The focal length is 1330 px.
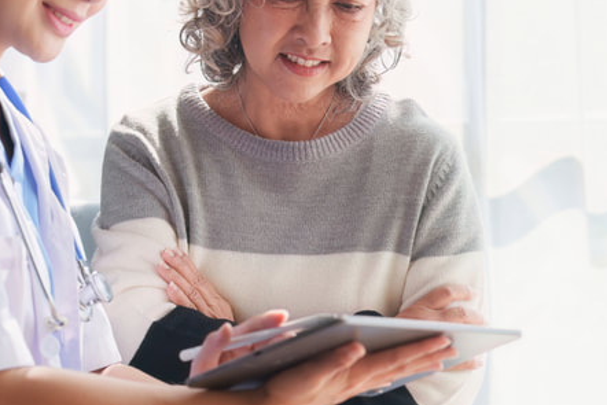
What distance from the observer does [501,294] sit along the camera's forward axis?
7.71 feet

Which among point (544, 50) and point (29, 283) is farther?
point (544, 50)

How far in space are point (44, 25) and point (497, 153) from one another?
3.90 ft

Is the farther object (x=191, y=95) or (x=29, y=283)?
(x=191, y=95)

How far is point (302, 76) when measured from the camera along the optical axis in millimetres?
1825

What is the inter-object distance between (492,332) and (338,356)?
0.15 meters

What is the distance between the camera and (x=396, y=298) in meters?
1.81

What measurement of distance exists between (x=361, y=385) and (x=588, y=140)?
3.85 ft

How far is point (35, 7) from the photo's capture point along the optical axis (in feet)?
4.42

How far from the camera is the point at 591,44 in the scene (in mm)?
2238

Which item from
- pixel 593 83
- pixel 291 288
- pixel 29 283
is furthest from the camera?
pixel 593 83

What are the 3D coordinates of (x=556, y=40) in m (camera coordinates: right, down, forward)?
(0.44, -0.28, 2.30)

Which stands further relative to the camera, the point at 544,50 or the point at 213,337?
the point at 544,50

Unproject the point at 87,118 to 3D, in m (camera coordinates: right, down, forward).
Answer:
(-0.54, -0.21, 3.33)

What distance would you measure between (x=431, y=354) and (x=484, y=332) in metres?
0.05

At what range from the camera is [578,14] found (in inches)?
88.2

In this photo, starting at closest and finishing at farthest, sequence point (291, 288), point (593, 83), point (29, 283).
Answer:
point (29, 283) < point (291, 288) < point (593, 83)

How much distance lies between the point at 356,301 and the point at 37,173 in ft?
1.66

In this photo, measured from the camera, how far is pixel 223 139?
6.12 ft

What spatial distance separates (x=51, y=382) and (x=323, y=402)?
235 millimetres

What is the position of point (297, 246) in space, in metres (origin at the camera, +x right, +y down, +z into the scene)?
(-0.01, 0.06, 1.81)

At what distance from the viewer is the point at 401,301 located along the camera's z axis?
5.93ft

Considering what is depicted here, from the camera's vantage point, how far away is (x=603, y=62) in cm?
223
